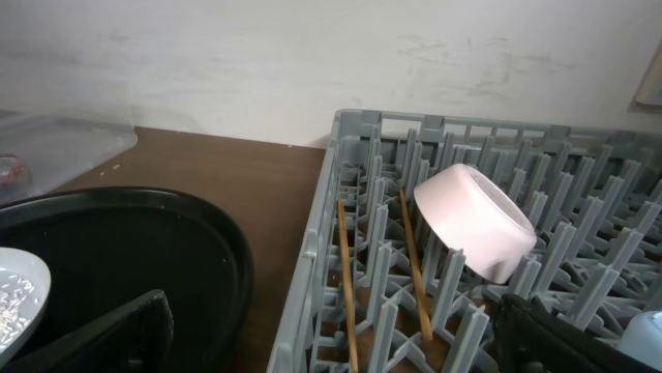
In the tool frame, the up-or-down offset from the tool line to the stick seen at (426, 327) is 151 millimetres down.
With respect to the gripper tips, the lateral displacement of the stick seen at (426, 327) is 81 millimetres right.
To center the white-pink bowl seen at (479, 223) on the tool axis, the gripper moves 124 millimetres right and 72 millimetres down.
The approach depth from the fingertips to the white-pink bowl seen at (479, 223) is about 168 millimetres.
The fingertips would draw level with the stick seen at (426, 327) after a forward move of 131 millimetres.
